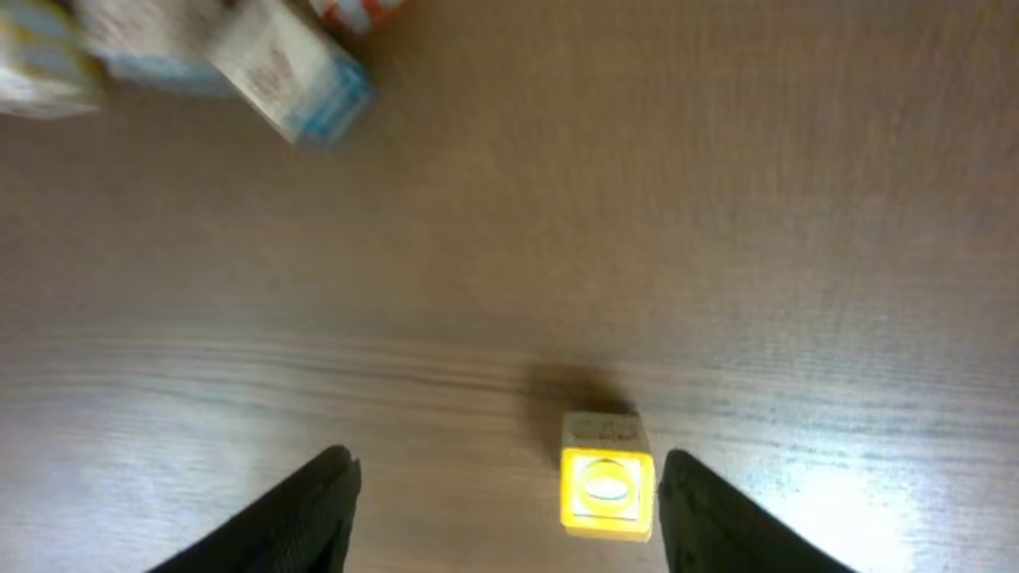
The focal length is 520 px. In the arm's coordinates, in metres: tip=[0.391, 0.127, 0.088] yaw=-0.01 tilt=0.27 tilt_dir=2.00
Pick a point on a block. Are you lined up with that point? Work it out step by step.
Block: pixel (607, 511)
Where the gripper would land: (536, 332)
Gap right in the image ≈ 0.024 m
Gap up in the image ≈ -0.048 m
Image right, in the arm's axes = (cos(yaw), sin(yaw)) = (cos(-0.01), sin(-0.01)) = (1.000, -0.010)
Image up, in the arm's axes = (-sin(yaw), cos(yaw)) = (0.010, 1.000)
Move = gap right × image right + gap up × image up = 0.024 × (1.000, -0.010) + (-0.048) × (0.010, 1.000) = (0.024, -0.048) m
New position = tip + move = (0.391, 0.127) + (0.024, -0.048) = (0.415, 0.079) m
Length of the move = √(0.024² + (-0.048)²) = 0.054 m
Lined up (within 0.02 m)? 0.054 ≥ 0.02, so no
